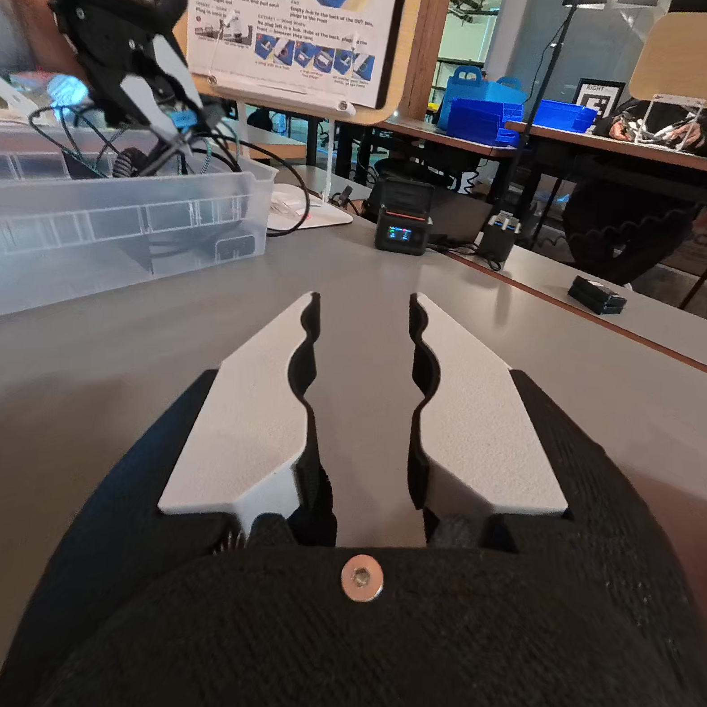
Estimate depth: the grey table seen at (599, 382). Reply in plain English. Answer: 0.334 m, roughly.
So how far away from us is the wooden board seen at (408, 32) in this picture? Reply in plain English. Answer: The depth is 0.455 m.
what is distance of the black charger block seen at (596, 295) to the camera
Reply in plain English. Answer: Its depth is about 0.449 m.
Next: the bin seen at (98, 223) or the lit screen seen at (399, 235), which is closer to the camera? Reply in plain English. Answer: That's the bin.
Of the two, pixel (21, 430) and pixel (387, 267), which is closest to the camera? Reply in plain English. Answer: Pretty sure it's pixel (21, 430).
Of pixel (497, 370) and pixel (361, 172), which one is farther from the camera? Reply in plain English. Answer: I think pixel (361, 172).
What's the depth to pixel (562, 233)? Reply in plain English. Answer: Approximately 3.116 m.
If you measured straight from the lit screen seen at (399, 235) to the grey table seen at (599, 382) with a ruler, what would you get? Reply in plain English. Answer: About 0.305 m.
